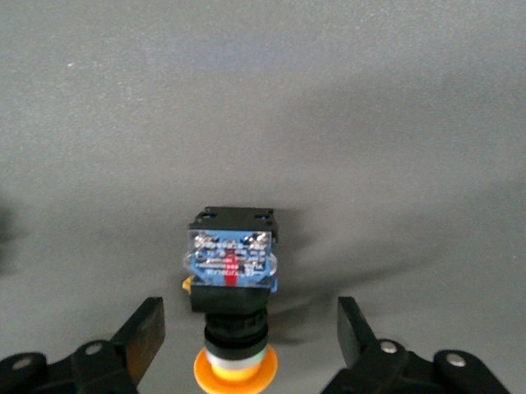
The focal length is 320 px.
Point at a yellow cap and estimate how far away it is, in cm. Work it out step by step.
Location: (214, 379)
Edges: (194, 373), (276, 369)
Size in pixels = √((276 − 194)² + (373 − 369)²) = 82 px
True size ≈ 3.8 cm
Distance from the camera = focal length × true size ÷ size in pixels = 320 × 3.8 ÷ 82 = 14.8 cm
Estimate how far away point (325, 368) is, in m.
0.17
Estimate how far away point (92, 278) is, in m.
0.16
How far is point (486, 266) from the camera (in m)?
0.15
